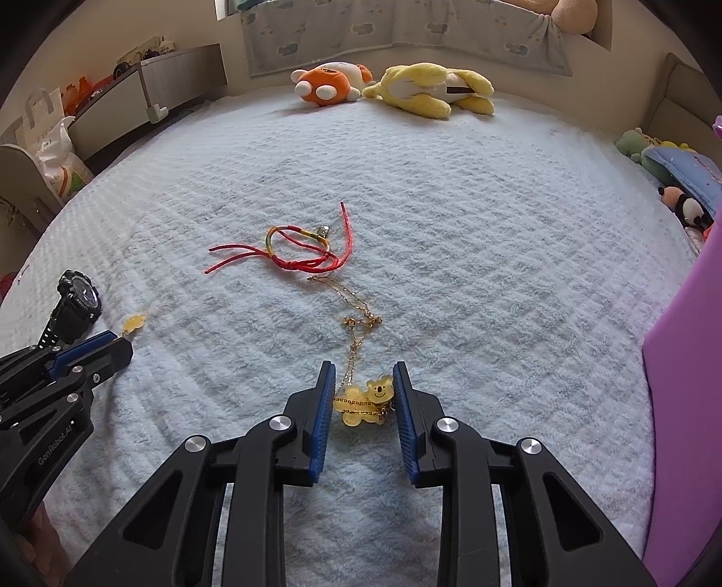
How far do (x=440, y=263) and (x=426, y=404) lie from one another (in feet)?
0.360

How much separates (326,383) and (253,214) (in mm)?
177

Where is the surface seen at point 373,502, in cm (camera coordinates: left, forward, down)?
(-0.4, 9.5, 8.1)

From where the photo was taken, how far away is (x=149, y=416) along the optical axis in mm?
113

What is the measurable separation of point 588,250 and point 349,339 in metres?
0.227

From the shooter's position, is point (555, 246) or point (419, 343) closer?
point (419, 343)

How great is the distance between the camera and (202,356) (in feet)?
0.450

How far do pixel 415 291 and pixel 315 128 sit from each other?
1.109 feet

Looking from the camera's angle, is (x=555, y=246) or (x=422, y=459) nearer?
(x=422, y=459)

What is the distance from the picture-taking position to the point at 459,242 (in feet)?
0.613

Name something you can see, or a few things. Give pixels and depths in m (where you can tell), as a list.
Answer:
- yellow bear pendant [361,404]: 0.111 m
- red cord bracelet [298,253]
- purple box [682,407]

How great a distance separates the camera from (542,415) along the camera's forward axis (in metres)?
0.112

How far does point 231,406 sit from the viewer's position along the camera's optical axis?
0.121m

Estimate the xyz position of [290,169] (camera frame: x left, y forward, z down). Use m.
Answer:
(0.077, 0.263, -0.149)

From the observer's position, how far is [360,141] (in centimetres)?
30.5

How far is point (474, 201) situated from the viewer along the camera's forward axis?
0.222 m

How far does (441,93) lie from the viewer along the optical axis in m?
0.390
